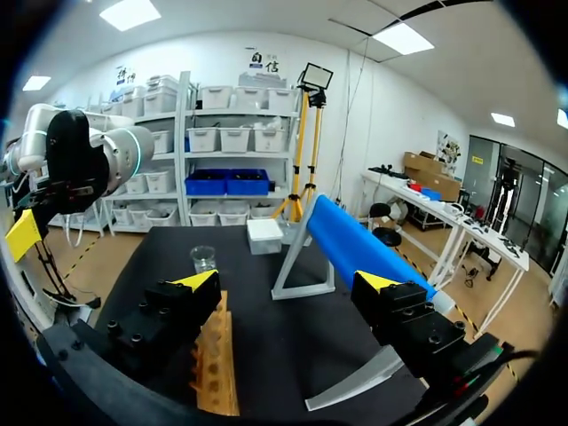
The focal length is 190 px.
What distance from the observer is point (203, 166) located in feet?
7.101

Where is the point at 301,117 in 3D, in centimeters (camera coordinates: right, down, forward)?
(12.4, -83.1, 159.5)

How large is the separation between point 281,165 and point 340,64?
173.2 centimetres

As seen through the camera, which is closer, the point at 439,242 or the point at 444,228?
the point at 439,242

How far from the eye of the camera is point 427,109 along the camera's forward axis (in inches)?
100.38

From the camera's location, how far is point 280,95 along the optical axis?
1.582m

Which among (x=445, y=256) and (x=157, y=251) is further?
(x=445, y=256)

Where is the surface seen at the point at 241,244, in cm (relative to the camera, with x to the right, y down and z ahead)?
(-16.2, 13.0, 63.5)

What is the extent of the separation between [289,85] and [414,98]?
2.366 meters

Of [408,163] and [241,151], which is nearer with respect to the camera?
[241,151]

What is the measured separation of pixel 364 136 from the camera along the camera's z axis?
2495 mm

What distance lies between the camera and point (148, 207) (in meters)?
1.846

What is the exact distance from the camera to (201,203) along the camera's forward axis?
205.9cm

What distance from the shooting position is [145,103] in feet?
4.164

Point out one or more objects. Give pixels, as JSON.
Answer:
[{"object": "beaker", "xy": [202, 257]}]

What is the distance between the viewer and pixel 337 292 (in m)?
0.447

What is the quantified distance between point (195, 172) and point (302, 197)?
1.313 m

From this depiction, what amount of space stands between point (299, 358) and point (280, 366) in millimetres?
39
